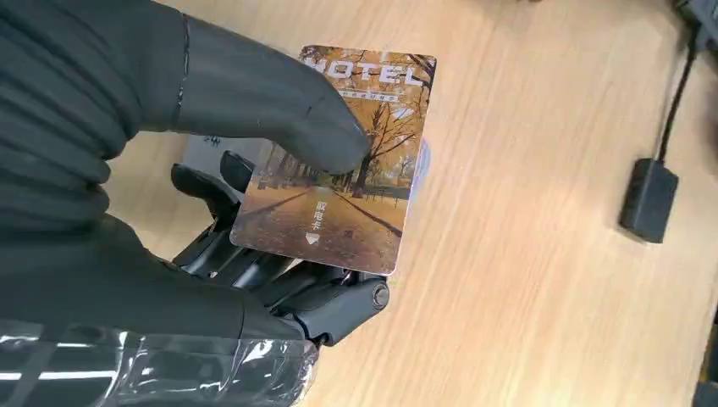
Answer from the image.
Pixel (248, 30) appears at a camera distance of 20.2 centimeters.
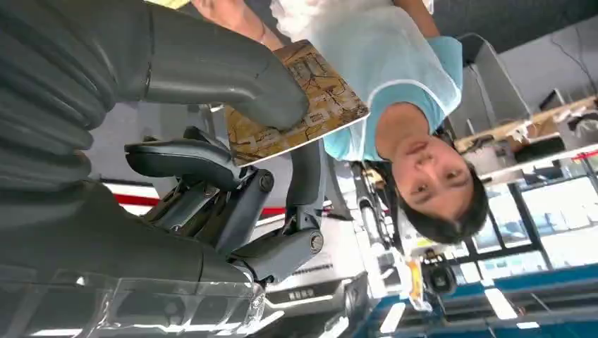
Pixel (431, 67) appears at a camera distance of 70.2 centimeters.
